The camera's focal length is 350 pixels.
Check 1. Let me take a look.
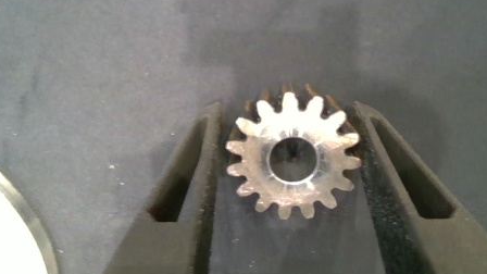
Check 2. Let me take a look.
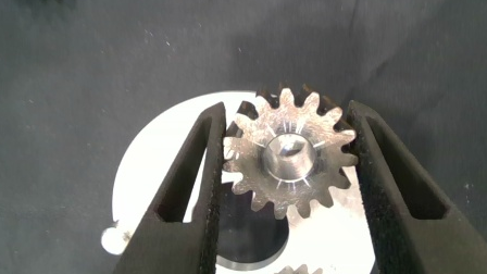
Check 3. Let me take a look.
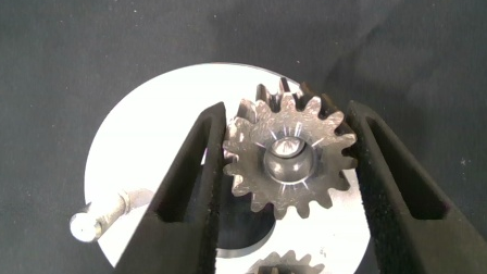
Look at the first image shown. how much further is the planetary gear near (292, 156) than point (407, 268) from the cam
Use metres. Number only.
0.055
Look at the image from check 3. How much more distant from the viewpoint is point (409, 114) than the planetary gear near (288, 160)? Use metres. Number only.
0.037
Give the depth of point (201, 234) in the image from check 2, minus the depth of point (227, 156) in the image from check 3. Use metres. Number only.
-0.040
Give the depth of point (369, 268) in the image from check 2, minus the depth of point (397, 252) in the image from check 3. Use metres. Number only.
0.095
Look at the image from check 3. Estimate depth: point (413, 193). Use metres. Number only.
0.088
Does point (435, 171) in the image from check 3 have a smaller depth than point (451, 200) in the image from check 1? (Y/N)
N
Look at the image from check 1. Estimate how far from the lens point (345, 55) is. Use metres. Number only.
0.123
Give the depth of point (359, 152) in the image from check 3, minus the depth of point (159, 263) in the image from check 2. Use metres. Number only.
0.035
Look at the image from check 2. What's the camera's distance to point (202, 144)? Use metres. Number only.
0.101
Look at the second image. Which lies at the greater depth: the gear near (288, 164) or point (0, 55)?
point (0, 55)
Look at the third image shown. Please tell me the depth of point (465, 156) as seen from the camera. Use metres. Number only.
0.149
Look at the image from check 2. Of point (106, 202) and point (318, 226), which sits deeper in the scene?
point (106, 202)
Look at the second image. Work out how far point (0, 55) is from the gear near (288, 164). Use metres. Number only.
0.172
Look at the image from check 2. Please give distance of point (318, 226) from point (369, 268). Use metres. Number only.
0.034
